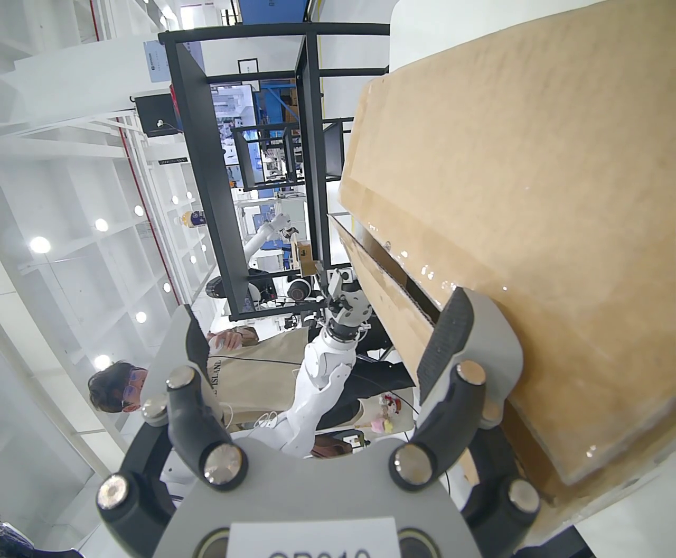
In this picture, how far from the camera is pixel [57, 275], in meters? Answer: About 3.48 m
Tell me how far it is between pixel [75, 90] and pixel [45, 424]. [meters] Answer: About 4.25 m
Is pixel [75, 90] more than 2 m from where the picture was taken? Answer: Yes
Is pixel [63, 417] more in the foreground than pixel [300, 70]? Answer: No
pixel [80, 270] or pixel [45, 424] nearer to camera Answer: Pixel [45, 424]
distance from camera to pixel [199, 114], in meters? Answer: About 0.69 m
